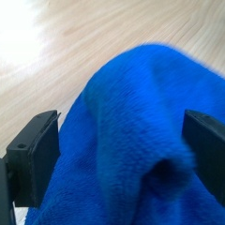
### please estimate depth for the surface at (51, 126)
8.6 cm.

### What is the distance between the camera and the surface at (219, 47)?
25.5 cm.

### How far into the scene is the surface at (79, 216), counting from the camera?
11.8 cm.

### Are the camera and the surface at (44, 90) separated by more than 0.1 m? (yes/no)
Yes.

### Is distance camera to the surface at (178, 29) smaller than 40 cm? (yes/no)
Yes.

